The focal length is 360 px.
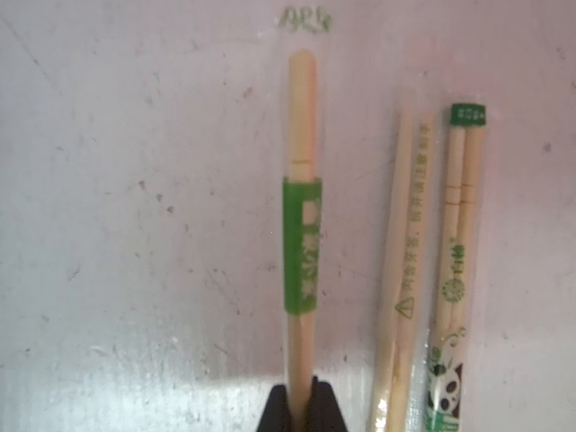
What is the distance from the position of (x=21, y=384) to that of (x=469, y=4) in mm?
181

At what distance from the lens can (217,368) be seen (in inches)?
4.75

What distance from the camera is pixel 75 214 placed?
0.366ft

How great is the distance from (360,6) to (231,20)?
0.135 feet

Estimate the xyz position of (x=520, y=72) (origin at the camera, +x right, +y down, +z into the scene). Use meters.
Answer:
(0.080, -0.046, 0.116)

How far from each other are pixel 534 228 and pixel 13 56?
17.5cm

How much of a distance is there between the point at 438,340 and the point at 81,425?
0.119 metres

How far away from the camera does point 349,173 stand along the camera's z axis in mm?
116

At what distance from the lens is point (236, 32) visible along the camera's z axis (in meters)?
0.109

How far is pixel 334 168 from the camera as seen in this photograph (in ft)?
0.380

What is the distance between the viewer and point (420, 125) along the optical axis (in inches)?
4.54

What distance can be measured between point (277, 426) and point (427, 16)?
0.387 ft

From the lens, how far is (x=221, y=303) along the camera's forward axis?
0.389 feet

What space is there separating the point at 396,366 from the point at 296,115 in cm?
8.6

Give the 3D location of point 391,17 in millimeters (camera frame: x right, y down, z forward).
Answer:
(34, -60, 112)

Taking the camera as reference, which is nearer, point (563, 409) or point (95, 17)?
point (95, 17)

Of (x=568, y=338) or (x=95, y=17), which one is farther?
(x=568, y=338)

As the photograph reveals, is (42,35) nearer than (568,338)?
Yes

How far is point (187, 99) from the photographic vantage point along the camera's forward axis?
11.0cm

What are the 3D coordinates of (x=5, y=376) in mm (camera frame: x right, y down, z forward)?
(-86, 45, 115)

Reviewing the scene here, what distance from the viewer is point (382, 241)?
11.9 centimetres
